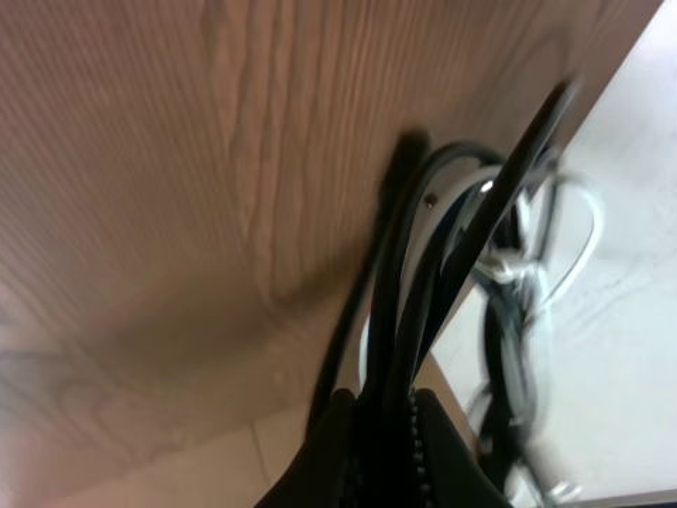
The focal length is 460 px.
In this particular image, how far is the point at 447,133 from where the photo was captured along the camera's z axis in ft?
1.230

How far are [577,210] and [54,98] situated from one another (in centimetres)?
47.8

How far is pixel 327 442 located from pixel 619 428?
602 millimetres

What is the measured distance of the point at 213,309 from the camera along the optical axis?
0.478 m

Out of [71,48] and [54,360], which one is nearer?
[71,48]

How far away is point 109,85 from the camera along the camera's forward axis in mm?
240

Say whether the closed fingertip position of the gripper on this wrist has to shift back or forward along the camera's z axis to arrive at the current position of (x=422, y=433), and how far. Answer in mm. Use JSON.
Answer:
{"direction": "back", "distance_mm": 21}

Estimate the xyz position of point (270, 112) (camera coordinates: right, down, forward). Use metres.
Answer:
(-0.042, -0.088, 0.291)

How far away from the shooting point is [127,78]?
241mm

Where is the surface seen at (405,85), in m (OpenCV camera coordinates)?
(0.047, -0.116, 0.312)

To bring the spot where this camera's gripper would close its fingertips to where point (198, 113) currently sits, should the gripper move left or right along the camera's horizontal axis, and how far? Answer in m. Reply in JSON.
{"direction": "left", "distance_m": 0.089}

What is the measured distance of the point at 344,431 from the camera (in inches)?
2.96

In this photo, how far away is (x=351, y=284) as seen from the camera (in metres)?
0.560

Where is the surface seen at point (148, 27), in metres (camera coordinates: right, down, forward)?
(-0.088, -0.106, 0.223)

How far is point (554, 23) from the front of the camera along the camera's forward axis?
12.28 inches

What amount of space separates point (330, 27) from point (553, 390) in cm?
58.7

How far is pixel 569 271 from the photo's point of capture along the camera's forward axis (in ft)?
1.685

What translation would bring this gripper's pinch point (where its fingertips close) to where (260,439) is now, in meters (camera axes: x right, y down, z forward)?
(-0.163, 0.336, 0.837)

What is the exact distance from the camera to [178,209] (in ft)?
1.100

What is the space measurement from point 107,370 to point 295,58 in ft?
1.302

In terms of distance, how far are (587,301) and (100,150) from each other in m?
0.506

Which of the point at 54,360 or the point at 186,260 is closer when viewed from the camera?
the point at 186,260

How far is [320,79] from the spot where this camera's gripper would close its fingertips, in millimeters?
236

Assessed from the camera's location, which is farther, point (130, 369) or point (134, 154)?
point (130, 369)

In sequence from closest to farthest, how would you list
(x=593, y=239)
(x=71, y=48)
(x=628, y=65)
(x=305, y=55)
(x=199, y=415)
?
(x=71, y=48), (x=305, y=55), (x=628, y=65), (x=593, y=239), (x=199, y=415)

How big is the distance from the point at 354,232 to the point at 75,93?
0.268 meters

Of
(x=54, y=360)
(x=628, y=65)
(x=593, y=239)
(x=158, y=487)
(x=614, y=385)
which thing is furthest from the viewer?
(x=158, y=487)
